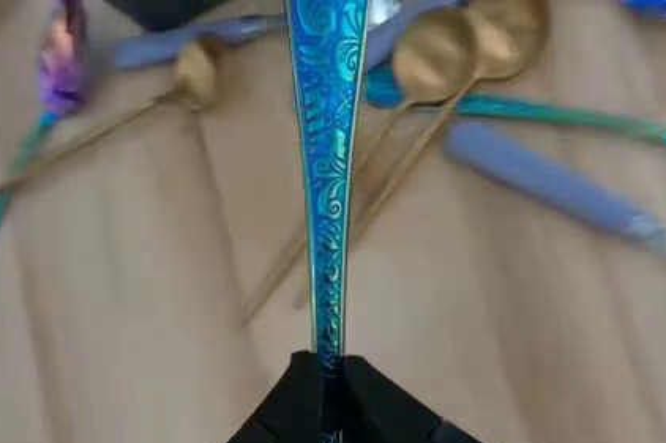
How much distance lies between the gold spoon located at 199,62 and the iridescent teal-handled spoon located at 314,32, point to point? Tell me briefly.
Around 19.7cm, point to point.

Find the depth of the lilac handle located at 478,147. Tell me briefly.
23.2cm, roughly.

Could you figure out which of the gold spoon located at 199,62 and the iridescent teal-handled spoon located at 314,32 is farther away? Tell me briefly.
the gold spoon

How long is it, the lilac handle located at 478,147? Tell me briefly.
Approximately 8.5cm.

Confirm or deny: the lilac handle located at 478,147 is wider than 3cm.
No

